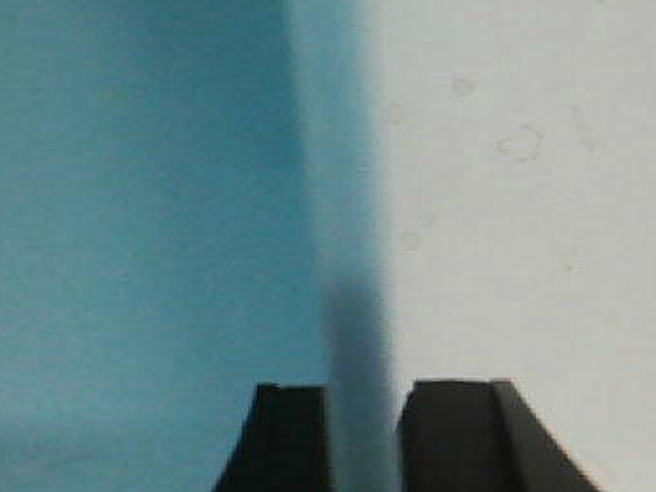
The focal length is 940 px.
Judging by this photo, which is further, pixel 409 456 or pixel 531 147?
pixel 531 147

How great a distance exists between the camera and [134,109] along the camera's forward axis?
0.193 metres

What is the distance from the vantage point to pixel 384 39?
19.4cm

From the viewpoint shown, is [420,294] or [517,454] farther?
[420,294]

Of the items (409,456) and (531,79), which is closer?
(409,456)

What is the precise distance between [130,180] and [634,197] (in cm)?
10.7

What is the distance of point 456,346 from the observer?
0.699 feet

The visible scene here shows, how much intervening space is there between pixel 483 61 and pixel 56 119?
89 mm

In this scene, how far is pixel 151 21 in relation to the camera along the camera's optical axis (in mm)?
189

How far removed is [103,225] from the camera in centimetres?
19.9

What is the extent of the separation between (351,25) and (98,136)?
0.057 meters

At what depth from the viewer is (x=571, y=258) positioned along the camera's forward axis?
0.207 metres

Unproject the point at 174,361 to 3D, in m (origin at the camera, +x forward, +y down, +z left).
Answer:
(0.204, 0.024, 0.033)

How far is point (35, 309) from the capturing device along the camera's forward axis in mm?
203

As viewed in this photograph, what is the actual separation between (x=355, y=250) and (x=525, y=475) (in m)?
0.120

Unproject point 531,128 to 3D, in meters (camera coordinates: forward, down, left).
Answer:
(0.199, -0.025, -0.043)

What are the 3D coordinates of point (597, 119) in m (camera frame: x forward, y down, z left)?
(0.198, -0.027, -0.058)

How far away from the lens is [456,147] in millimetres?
201

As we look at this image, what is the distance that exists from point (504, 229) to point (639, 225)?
0.030 metres

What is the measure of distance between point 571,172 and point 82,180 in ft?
0.338

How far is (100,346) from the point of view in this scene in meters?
0.204
